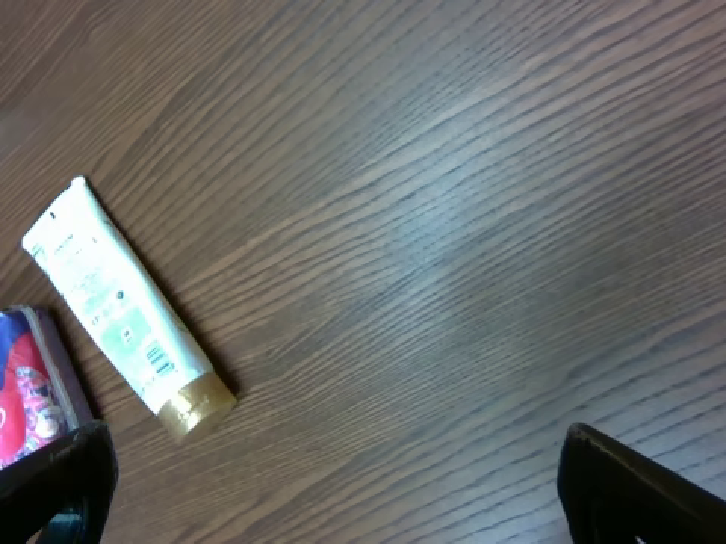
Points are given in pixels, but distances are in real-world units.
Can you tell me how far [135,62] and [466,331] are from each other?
300mm

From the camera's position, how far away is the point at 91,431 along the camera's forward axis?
0.279 feet

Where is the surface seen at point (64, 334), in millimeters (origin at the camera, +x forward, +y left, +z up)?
(392, 249, -52)

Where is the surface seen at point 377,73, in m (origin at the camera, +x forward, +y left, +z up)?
(0.300, -0.008, 0.122)

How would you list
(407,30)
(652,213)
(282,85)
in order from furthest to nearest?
(282,85), (407,30), (652,213)

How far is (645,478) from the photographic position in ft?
0.24

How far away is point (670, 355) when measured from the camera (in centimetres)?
27.3

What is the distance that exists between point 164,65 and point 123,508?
1.160 ft

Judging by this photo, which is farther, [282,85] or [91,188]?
[91,188]

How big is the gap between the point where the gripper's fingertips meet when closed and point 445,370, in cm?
22.2

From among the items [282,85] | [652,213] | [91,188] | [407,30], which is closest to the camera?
[652,213]

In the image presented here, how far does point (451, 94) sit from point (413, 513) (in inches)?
10.45

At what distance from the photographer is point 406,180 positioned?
302mm

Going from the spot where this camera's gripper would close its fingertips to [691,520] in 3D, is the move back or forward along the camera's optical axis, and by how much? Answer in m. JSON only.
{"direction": "back", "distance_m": 0.031}

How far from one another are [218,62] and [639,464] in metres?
0.34

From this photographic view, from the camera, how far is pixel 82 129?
366 millimetres

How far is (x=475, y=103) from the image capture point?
0.29 meters

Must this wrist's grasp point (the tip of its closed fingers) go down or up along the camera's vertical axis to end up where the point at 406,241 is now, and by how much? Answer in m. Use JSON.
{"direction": "up", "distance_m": 0.054}

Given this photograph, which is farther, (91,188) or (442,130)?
(91,188)

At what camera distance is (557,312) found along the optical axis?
11.29 inches

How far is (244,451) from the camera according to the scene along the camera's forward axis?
0.35m

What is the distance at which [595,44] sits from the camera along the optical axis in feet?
0.88

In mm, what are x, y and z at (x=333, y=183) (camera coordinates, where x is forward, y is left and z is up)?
(315, 19, 57)

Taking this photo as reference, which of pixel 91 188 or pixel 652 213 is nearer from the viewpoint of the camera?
pixel 652 213

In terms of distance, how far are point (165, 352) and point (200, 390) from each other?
35mm

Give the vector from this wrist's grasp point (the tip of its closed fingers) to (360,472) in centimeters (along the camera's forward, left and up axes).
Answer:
(23.6, -0.4, -10.1)

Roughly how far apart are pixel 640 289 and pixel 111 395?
0.38m
